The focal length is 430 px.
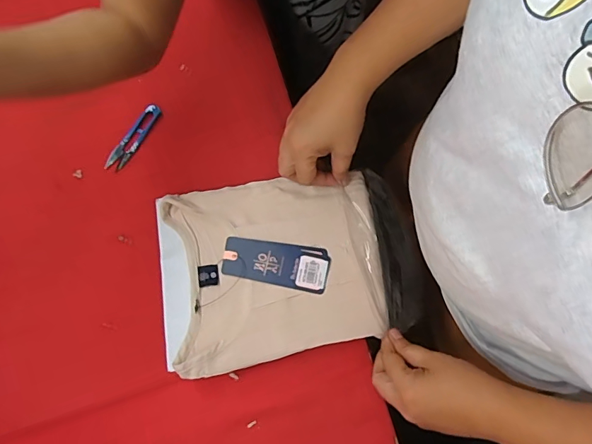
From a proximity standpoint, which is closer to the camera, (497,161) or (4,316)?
(497,161)

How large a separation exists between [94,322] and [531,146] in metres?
0.510

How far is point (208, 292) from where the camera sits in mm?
507

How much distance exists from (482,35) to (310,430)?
1.413 feet

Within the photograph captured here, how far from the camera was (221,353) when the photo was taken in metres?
0.482

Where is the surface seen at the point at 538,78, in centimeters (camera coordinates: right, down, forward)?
(12.1, -7.2, 20.9)

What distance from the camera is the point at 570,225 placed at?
213 millimetres

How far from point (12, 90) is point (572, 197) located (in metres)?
0.442

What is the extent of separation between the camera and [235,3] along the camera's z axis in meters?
0.646

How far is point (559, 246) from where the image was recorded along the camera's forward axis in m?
0.221

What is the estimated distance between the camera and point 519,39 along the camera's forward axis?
0.214 metres

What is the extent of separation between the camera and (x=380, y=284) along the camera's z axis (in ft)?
1.635

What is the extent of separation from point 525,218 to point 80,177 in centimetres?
53.6

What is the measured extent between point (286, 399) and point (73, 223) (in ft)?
1.137

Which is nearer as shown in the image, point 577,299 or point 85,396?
point 577,299

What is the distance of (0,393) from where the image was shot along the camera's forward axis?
1.689 ft

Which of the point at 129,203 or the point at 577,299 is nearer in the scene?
the point at 577,299

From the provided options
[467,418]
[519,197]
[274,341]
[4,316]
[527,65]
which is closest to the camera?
[527,65]

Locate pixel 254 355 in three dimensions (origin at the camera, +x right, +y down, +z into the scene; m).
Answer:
(-0.045, 0.149, 0.485)

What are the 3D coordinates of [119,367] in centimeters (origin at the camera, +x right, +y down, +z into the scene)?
(-20.7, 17.2, 52.1)

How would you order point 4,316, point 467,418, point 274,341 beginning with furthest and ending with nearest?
point 4,316
point 274,341
point 467,418

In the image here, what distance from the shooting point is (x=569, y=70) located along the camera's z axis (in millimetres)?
193

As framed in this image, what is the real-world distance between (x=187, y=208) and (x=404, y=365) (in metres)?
0.308
